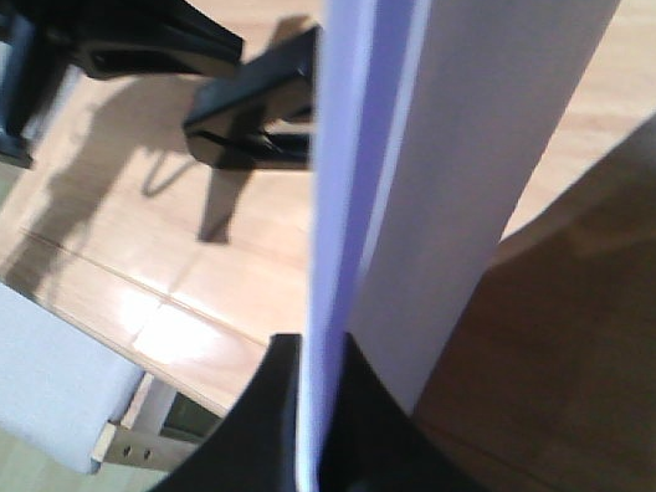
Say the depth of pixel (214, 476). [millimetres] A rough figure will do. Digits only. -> 72
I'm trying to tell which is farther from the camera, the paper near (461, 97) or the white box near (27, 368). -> white box
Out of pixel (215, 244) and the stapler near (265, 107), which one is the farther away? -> pixel (215, 244)
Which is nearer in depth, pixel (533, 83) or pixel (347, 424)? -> pixel (347, 424)
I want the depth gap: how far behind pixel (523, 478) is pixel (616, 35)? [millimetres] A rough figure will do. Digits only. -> 52
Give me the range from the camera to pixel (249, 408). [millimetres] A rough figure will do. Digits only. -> 89
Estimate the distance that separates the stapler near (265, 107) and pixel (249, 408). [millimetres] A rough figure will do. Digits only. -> 255
